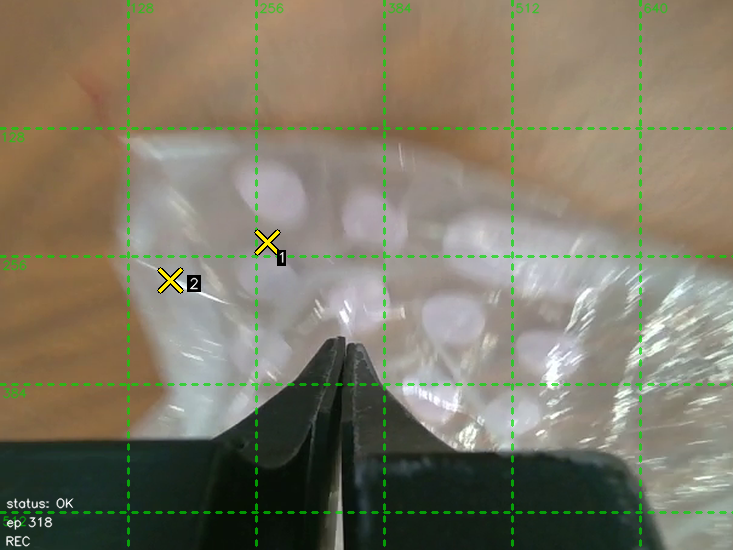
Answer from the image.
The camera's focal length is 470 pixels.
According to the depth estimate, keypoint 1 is 8 inches from the camera.
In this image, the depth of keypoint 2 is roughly 8 inches.
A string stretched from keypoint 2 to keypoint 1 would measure 2 inches.
